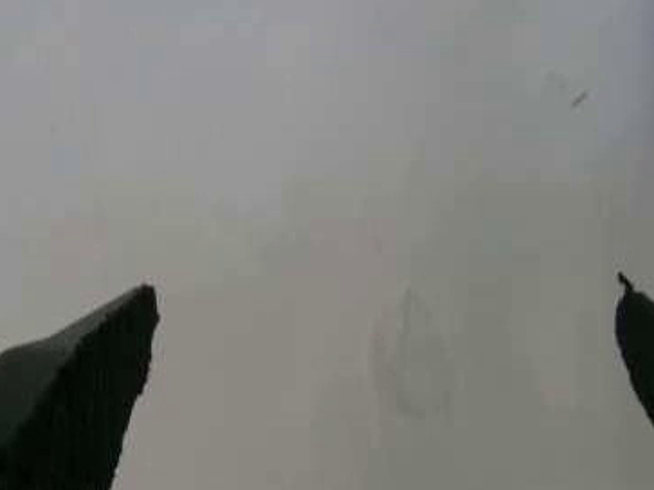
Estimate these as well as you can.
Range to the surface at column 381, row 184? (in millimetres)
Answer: About 434 millimetres
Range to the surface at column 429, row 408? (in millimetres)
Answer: About 460 millimetres
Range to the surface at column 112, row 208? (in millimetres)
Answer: About 454 millimetres
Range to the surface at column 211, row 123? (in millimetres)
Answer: About 437 millimetres
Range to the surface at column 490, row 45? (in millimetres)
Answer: About 410 millimetres
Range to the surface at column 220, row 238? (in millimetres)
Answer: About 451 millimetres
